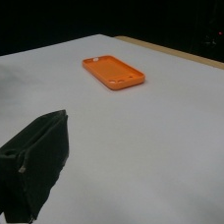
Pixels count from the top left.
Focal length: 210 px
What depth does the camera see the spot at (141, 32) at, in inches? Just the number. 62
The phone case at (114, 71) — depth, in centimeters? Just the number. 44
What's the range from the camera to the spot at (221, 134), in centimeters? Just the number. 27
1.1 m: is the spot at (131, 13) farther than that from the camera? yes
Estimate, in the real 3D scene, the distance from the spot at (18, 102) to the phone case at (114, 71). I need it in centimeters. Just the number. 19
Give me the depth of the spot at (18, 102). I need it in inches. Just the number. 14
